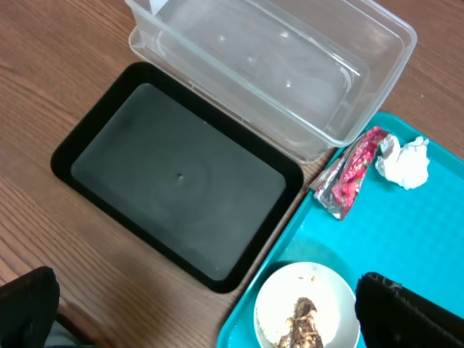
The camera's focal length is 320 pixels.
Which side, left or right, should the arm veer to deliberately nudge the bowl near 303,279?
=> Right
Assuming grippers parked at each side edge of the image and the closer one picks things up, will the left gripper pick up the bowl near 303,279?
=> No
